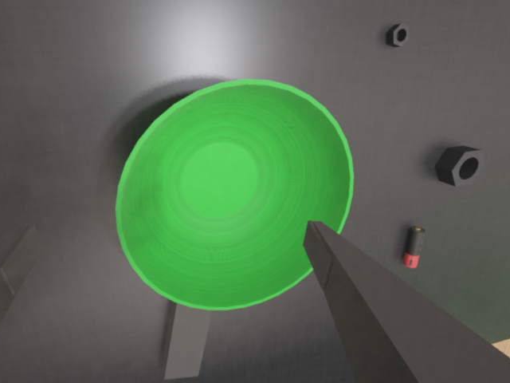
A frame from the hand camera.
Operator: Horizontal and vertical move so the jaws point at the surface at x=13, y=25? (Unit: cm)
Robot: 11.4 cm to the left; 5.7 cm up
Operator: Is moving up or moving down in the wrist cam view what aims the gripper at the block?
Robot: Down
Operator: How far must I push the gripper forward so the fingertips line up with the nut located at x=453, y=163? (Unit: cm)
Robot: 19.5 cm
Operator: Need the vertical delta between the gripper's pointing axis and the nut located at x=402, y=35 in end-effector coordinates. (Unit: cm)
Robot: 4.5 cm up
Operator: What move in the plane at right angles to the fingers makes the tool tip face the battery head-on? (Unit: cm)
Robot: 25.8 cm to the right; 17.5 cm down
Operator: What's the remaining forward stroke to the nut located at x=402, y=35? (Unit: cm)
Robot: 21.1 cm
